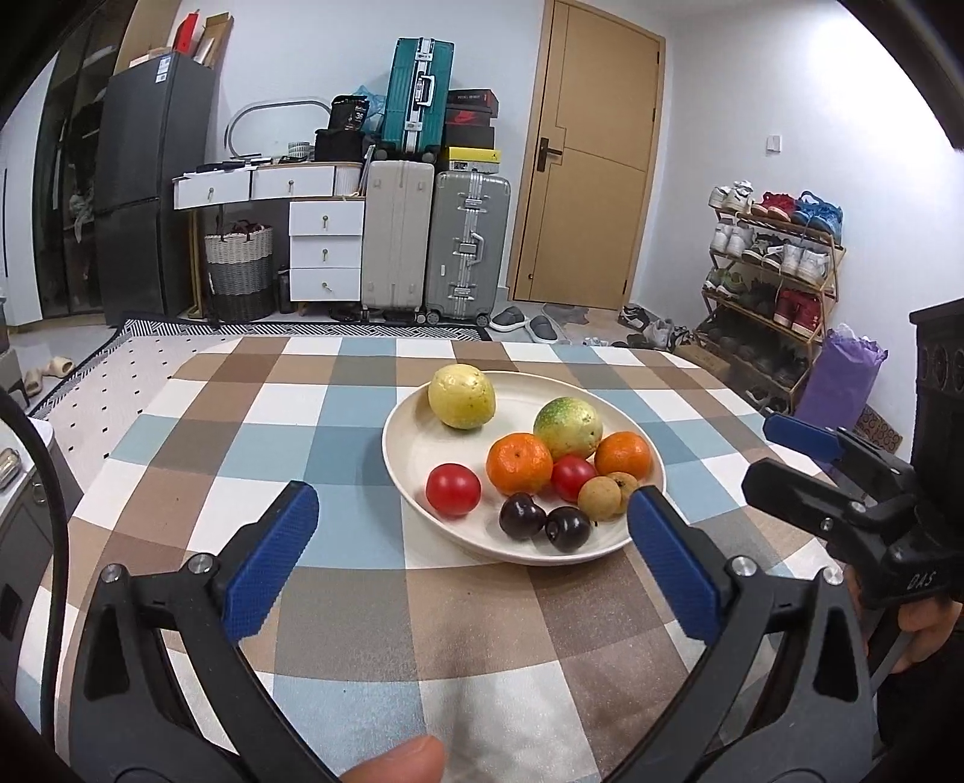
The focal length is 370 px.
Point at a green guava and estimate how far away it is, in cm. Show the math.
Pixel: (568, 420)
Opposite edges: (549, 402), (591, 456)
Span in pixels = √((591 − 549)² + (456 − 402)²) = 68 px
Physical span ≈ 4.7 cm
Distance = focal length × physical span / span in pixels = 370 × 4.7 / 68 = 25.6 cm
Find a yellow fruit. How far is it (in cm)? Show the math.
Pixel: (462, 397)
Opposite edges: (427, 399), (495, 395)
Span in pixels = √((495 − 427)² + (399 − 395)²) = 68 px
Physical span ≈ 5.0 cm
Distance = focal length × physical span / span in pixels = 370 × 5.0 / 68 = 27.2 cm
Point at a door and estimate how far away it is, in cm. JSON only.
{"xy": [594, 175], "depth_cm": 198.7}
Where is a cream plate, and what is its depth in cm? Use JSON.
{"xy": [416, 439], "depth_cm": 26.7}
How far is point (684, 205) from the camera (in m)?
1.831
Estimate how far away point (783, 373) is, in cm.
111.7
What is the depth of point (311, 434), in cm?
26.4
